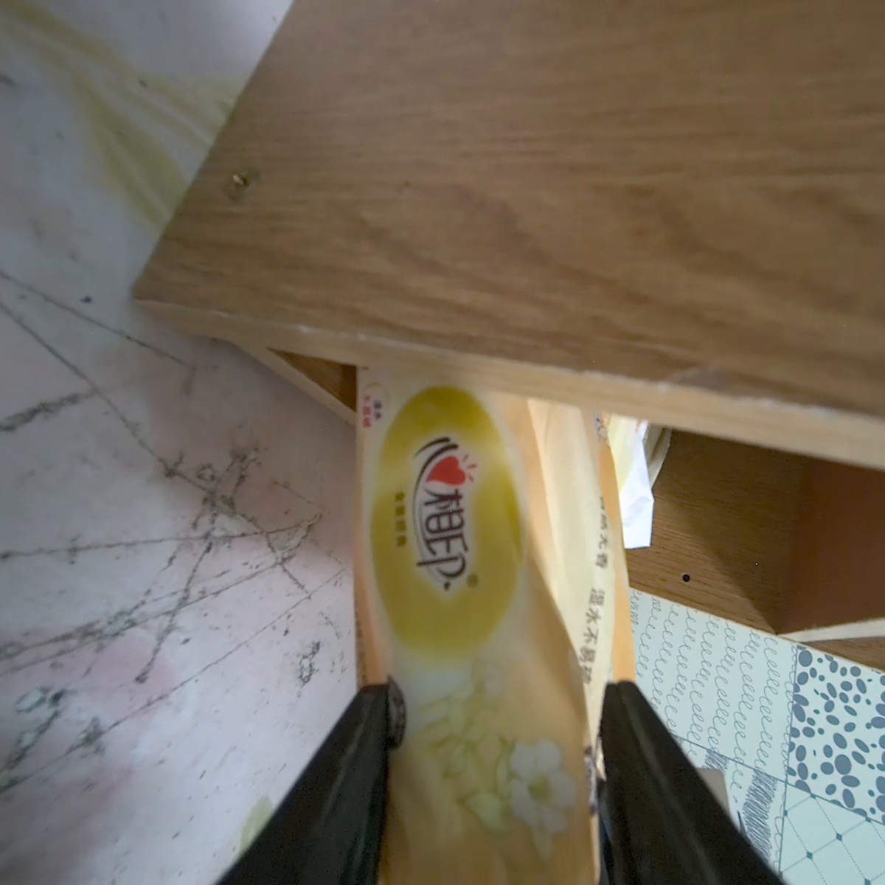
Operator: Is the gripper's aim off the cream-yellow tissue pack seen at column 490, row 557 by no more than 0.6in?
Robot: No.
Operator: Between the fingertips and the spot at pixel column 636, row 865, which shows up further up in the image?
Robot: The fingertips.
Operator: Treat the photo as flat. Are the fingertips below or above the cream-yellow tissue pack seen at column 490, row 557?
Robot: Below.
